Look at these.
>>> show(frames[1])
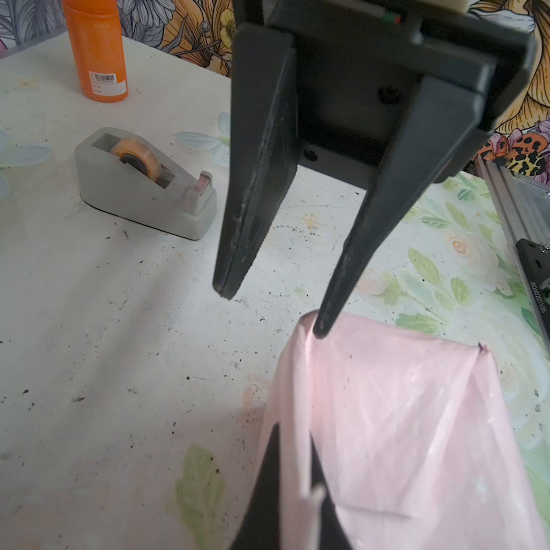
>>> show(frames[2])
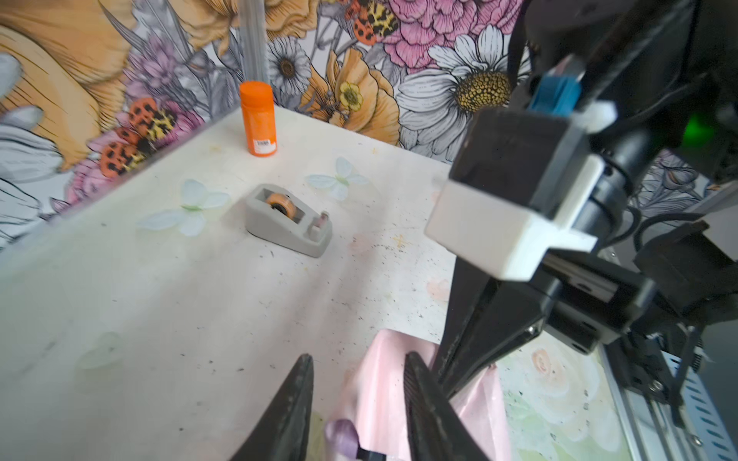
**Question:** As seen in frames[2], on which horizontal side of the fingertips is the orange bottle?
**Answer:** left

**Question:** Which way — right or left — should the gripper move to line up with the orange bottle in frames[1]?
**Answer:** left

